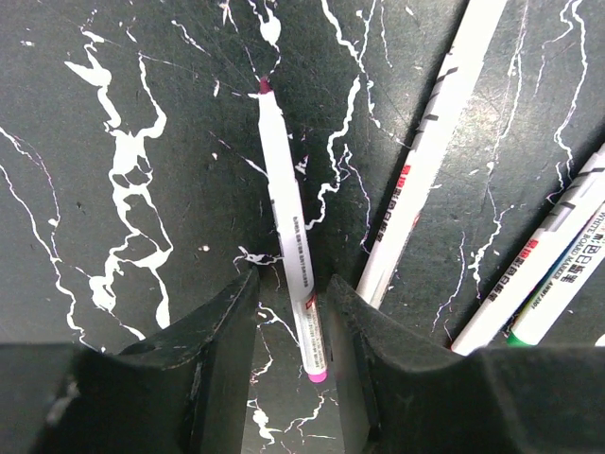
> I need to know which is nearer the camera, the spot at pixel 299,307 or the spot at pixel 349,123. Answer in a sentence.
Looking at the spot at pixel 299,307 and the spot at pixel 349,123, the camera sits closer to the spot at pixel 349,123.
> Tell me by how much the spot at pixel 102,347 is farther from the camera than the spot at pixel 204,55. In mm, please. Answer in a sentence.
Relative to the spot at pixel 204,55, the spot at pixel 102,347 is further back by 77 millimetres.
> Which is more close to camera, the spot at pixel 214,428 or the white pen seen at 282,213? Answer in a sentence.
For the spot at pixel 214,428 versus the white pen seen at 282,213, closer to the camera is the spot at pixel 214,428.
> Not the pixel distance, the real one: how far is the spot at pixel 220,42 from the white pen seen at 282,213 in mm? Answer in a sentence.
Between the spot at pixel 220,42 and the white pen seen at 282,213, the distance is 54 millimetres.
